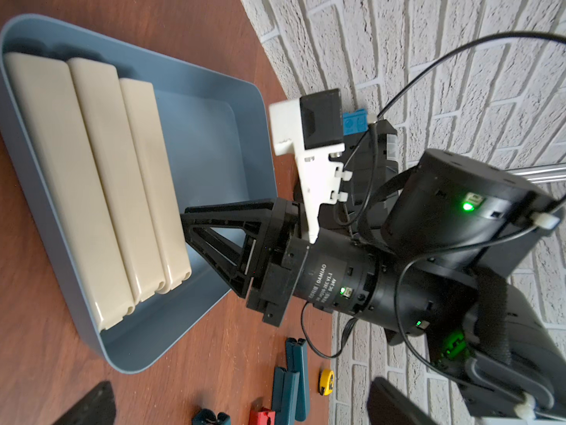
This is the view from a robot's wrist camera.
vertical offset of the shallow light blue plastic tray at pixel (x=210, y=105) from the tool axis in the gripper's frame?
For the arm to point straight at the shallow light blue plastic tray at pixel (x=210, y=105), its up/down shift in the gripper's frame is 0.080 metres up.
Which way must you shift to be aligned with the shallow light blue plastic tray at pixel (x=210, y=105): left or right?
Left for the shallow light blue plastic tray at pixel (x=210, y=105).
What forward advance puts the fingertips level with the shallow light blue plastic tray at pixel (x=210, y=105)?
Something like 0.271 metres.
